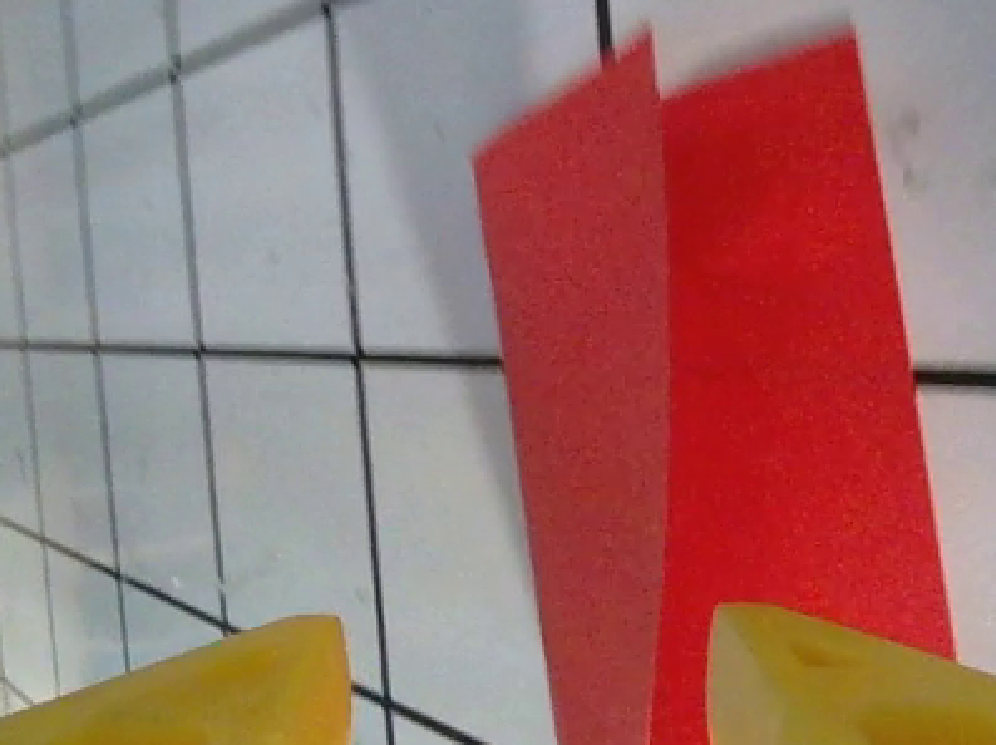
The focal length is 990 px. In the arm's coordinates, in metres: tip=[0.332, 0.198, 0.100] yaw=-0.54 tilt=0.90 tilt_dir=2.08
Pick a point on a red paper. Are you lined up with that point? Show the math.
Red paper: at (711, 387)
Where the gripper would land, going straight down: (964, 476)
Error right in the picture ≈ -0.048 m
Error up in the picture ≈ 0.011 m
Picture right, in the arm's axes = (cos(yaw), sin(yaw)) = (cos(-0.54), sin(-0.54)) = (0.858, -0.514)
Picture up, in the arm's axes = (-sin(yaw), cos(yaw)) = (0.514, 0.858)
Move = error right * picture right + error up * picture up = -0.048 * (0.858, -0.514) + 0.011 * (0.514, 0.858) = (-0.036, 0.034) m
New position = tip + move = (0.332, 0.198) + (-0.036, 0.034) = (0.296, 0.232) m
Distance to move = sqrt((-0.036)^2 + 0.034^2) = 0.050 m
Lined up (within 0.02 m)? 0.050 >= 0.02, so no
